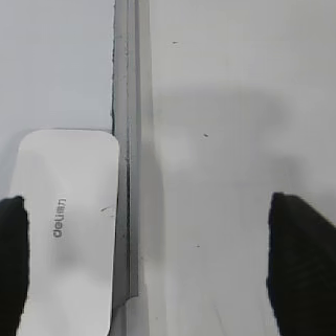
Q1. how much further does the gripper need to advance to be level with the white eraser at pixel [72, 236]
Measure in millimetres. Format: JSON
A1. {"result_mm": 134}

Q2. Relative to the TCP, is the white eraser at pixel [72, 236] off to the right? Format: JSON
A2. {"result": false}

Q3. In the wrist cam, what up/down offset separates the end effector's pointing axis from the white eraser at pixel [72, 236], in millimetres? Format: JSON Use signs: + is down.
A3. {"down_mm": 102}

